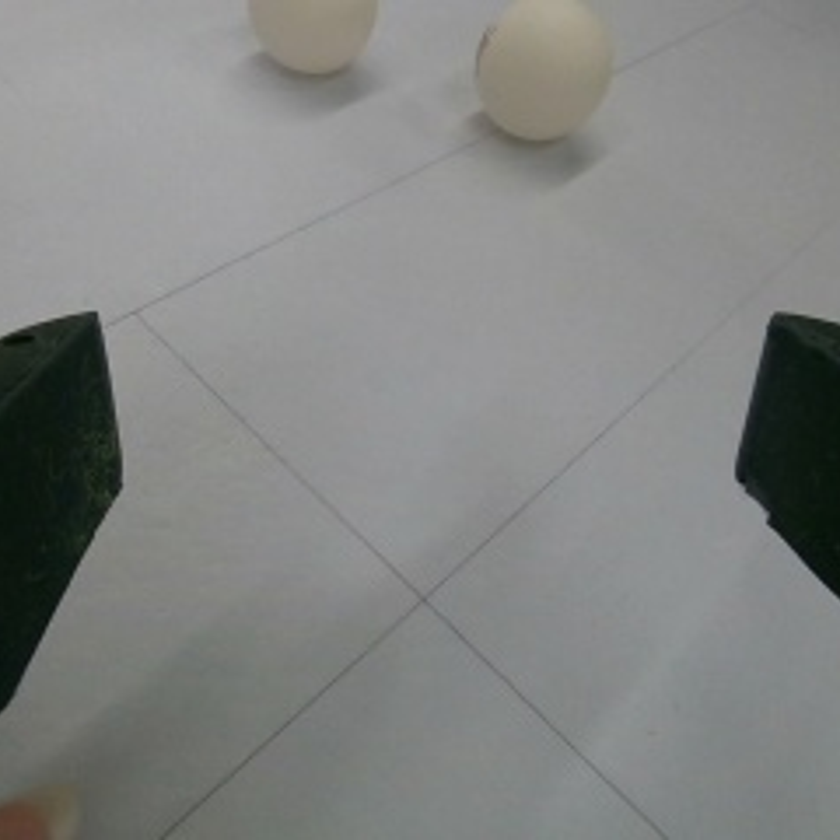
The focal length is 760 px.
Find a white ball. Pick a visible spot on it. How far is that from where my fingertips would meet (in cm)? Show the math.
Where the fingertips would meet: pixel (414, 387), depth ≈ 10.8 cm
White ball: pixel (544, 64), depth ≈ 20.9 cm
Ahead = object depth - fingertip depth = 20.9 - 10.8 = 10.1 cm
Right of the fingertips ≈ 4.0 cm
Down from the fingertips ≈ -9.4 cm
Total distance = √(ahead² + right² + down²) = √(10.1² + 4.0² + (-9.4)²) = 14.4 cm
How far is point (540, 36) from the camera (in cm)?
20.9
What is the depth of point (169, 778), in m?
0.115
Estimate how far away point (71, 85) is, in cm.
22.5
